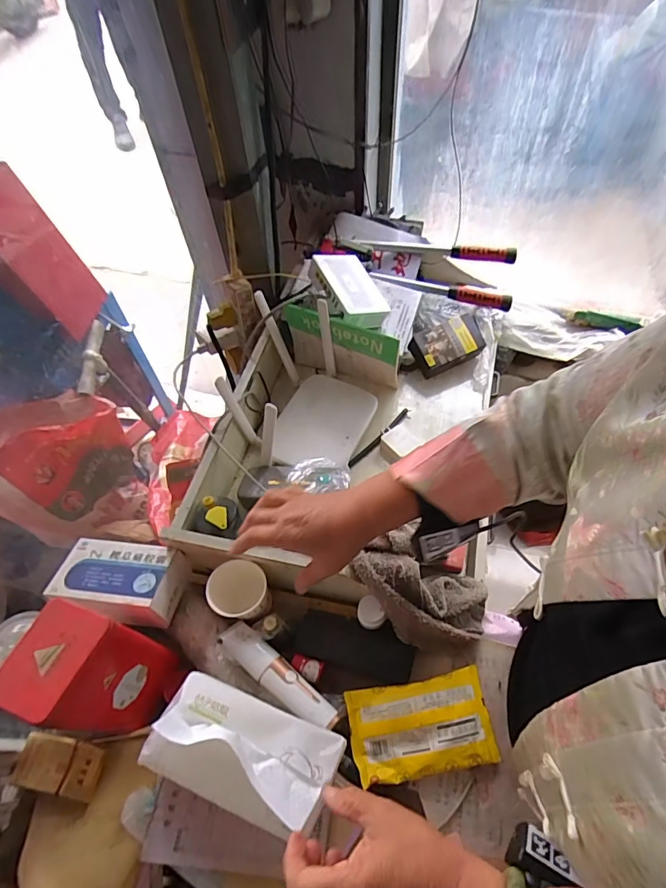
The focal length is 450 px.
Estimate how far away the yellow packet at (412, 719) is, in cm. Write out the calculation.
Endpoints: (350, 747), (490, 716)
True size ≈ 17.3 cm
Apparent size = √((490 − 350)² + (747 − 716)²) = 143 px
Distance = focal length × true size / apparent size = 450 × 17.3 / 143 = 54.4 cm
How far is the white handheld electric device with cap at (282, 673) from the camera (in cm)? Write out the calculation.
Endpoints: (226, 630), (333, 728)
True size ≈ 17.7 cm
Apparent size = √((333 − 226)² + (728 − 630)²) = 145 px
Distance = focal length × true size / apparent size = 450 × 17.7 / 145 = 54.9 cm
